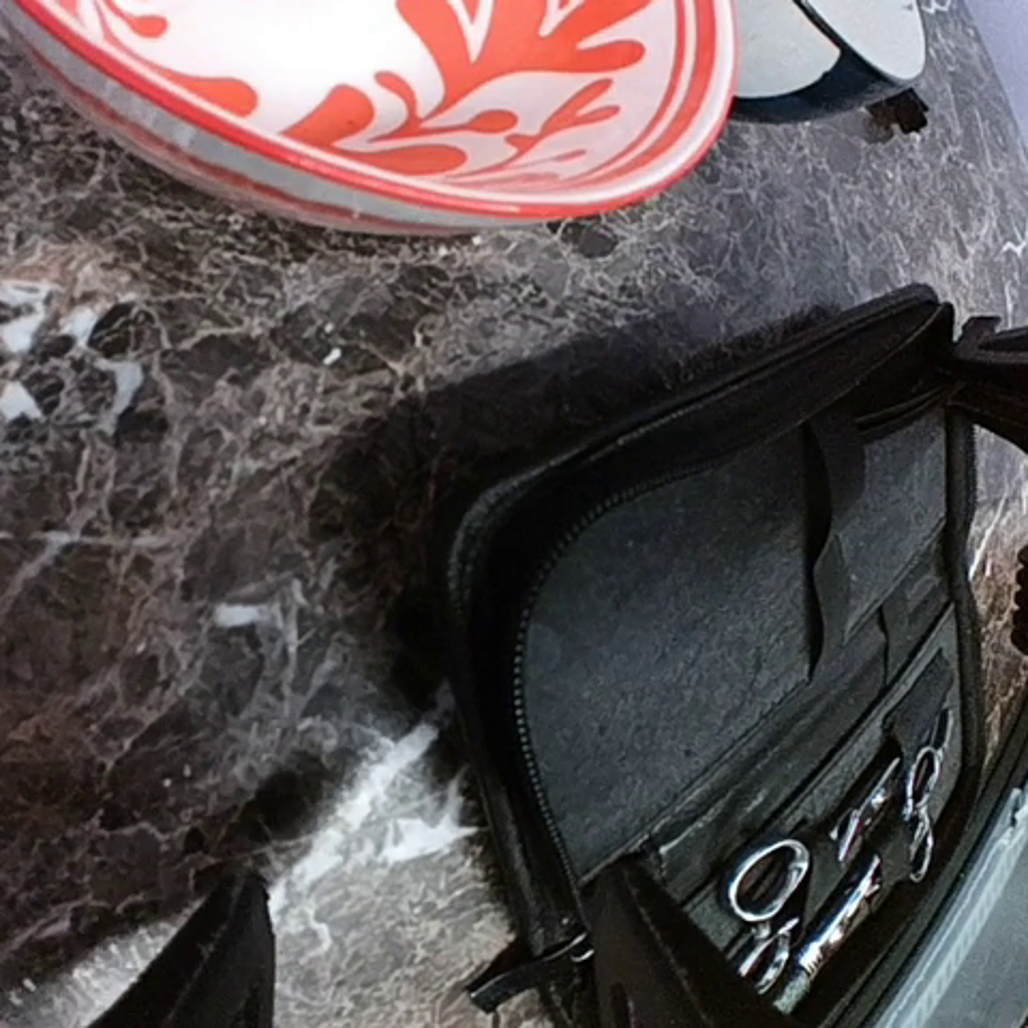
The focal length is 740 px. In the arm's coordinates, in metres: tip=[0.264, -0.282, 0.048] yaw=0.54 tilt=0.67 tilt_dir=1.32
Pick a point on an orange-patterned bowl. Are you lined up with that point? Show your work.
Orange-patterned bowl: at (378, 116)
Where the gripper would land if lowered vertically: (341, 829)
Gap right in the picture ≈ 0.000 m
Gap up in the picture ≈ 0.121 m
Picture right, in the arm's axes = (cos(yaw), sin(yaw)) = (cos(0.54), sin(0.54)) = (0.858, 0.514)
Picture up, in the arm's axes = (-sin(yaw), cos(yaw)) = (-0.514, 0.858)
Move = gap right × picture right + gap up × picture up = 0.000 × (0.858, 0.514) + 0.121 × (-0.514, 0.858) = (-0.062, 0.104) m
Goal = tip + move = (0.264, -0.282) + (-0.062, 0.104) = (0.202, -0.178) m
Distance to move = √((-0.062)² + 0.104²) = 0.121 m
Lined up (within 0.02 m)? 0.121 ≥ 0.02, so no
